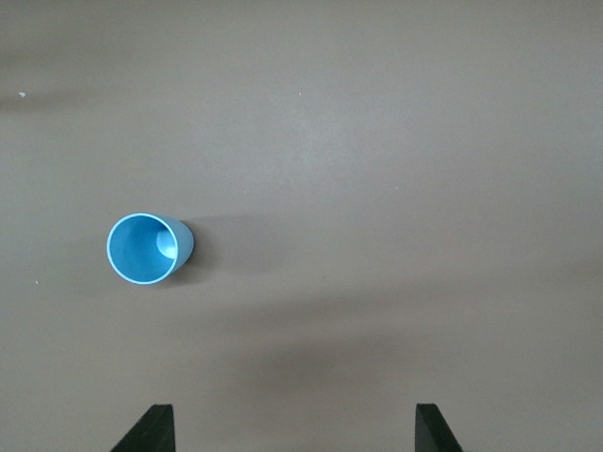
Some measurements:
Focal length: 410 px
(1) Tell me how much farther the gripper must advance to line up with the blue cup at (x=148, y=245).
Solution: 38.0 cm
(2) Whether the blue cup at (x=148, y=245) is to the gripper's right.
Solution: no
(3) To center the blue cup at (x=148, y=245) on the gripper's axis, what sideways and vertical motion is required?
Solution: left by 22.0 cm, up by 4.6 cm
